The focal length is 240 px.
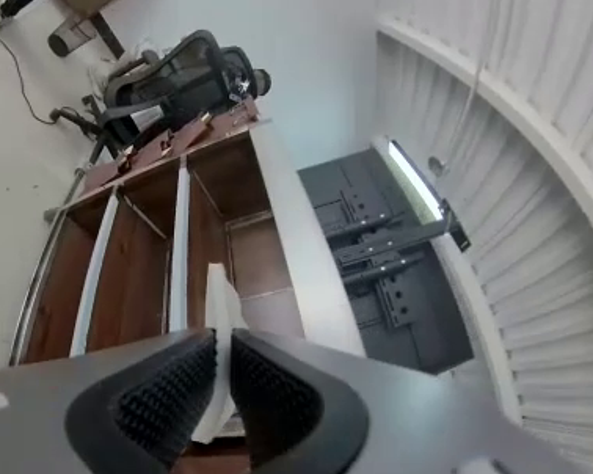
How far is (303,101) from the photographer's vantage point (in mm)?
2594

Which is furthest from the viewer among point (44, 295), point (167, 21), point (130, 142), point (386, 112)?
point (386, 112)

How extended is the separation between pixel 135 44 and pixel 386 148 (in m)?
3.31

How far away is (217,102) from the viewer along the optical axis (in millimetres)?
978

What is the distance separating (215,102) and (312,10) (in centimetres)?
186.8

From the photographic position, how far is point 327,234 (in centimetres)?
106.0

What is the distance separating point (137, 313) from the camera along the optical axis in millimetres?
664

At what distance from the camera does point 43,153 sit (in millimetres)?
681

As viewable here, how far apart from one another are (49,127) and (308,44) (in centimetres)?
246.8

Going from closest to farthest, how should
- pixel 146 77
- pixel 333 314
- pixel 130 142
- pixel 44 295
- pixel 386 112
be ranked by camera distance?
pixel 333 314
pixel 44 295
pixel 146 77
pixel 130 142
pixel 386 112

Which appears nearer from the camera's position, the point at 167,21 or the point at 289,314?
the point at 289,314

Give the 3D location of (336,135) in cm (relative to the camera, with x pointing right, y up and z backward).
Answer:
(59.6, 136.7, -317.6)

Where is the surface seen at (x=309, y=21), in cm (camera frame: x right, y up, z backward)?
(27.6, 211.4, -188.0)

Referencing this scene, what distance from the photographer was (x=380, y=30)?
6.545 ft

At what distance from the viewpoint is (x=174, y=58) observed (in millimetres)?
794

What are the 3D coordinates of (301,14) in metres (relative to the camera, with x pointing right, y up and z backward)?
(0.202, 2.136, -1.806)

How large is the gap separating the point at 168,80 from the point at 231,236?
816 millimetres

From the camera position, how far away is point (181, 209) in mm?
579

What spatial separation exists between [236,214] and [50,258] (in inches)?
30.86

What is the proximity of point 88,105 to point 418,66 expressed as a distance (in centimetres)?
307.7

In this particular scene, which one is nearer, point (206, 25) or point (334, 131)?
point (206, 25)

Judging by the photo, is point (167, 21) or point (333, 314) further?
point (167, 21)

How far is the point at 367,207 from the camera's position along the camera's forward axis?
1207mm
